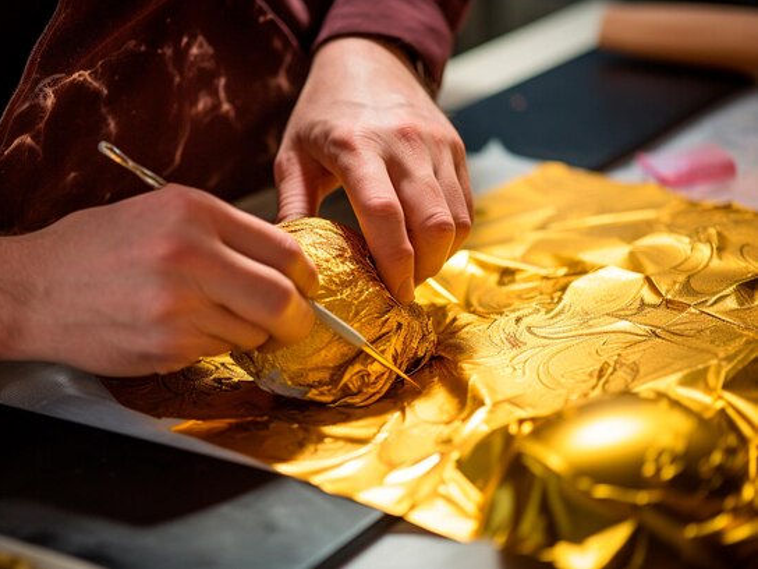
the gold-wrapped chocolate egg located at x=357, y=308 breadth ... 3 inches
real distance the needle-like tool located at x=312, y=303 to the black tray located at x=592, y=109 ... 18 inches
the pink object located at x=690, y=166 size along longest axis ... 2 inches
